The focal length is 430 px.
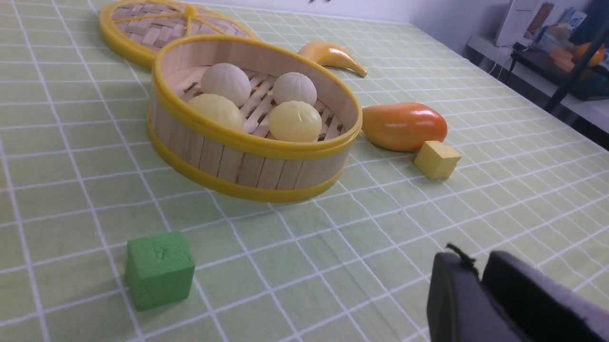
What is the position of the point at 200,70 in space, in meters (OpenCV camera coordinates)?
(-0.125, -0.125, 0.504)

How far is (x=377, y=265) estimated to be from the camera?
0.383 metres

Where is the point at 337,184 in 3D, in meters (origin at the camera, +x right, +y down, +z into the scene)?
(0.033, 0.008, 0.462)

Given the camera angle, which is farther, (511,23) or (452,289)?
(511,23)

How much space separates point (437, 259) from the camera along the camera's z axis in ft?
0.366

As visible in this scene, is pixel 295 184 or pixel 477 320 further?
pixel 295 184

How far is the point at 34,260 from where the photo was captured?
0.288 meters

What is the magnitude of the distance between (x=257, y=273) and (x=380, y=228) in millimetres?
145

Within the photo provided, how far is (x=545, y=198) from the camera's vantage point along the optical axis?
1.920 ft

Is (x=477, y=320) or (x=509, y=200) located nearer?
(x=477, y=320)

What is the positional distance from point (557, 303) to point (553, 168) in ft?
2.214

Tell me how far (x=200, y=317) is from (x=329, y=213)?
17.0 cm

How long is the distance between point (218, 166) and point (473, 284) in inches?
12.18

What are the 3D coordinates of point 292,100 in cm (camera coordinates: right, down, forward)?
(-1.5, -7.9, 44.8)

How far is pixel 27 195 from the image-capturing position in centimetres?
32.7

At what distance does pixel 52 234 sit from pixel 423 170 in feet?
1.319

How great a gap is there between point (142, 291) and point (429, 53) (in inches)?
34.07

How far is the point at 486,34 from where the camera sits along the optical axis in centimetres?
134.6

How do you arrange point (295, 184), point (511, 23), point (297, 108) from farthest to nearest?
1. point (511, 23)
2. point (297, 108)
3. point (295, 184)

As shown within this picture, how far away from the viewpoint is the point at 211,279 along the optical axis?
12.58 inches

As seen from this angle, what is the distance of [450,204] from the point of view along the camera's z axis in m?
0.502

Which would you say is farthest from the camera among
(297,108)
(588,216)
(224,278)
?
(588,216)

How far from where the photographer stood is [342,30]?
90.2cm
